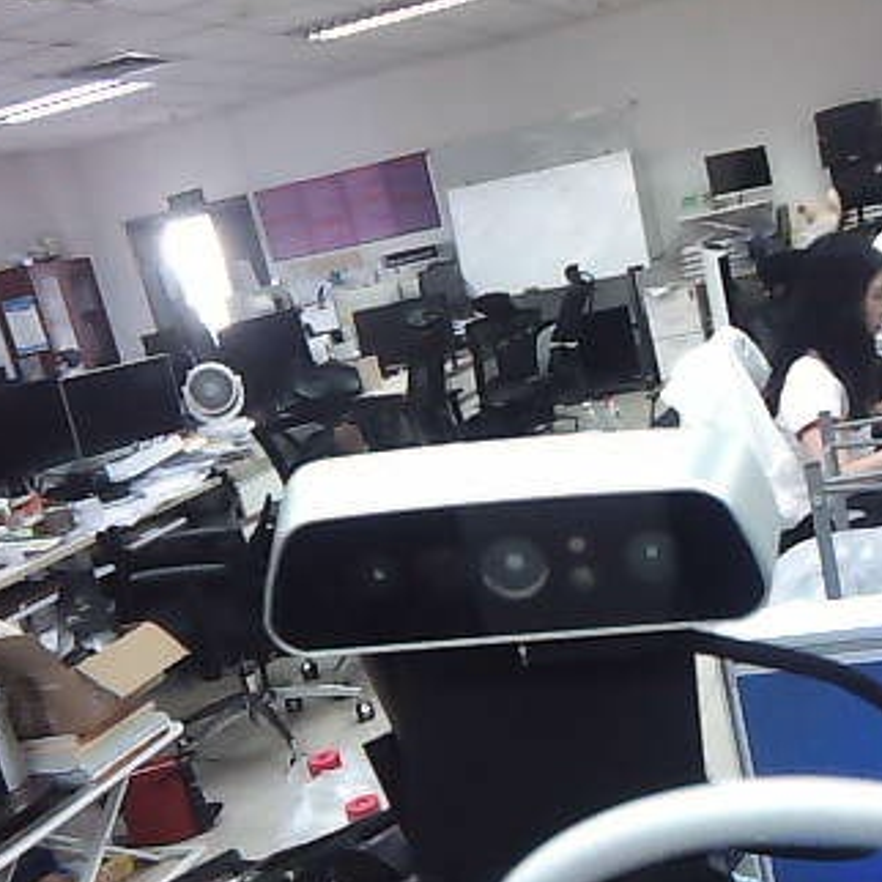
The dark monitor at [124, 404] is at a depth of 417.8 cm.
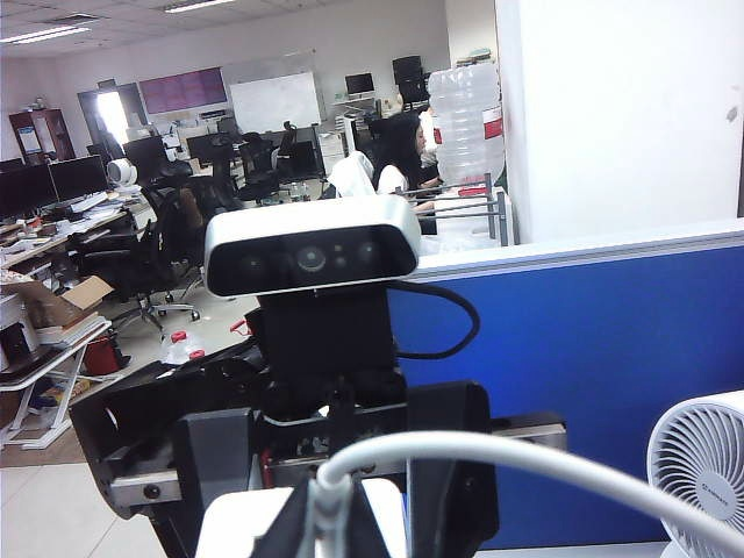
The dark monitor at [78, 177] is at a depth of 386.3 cm.
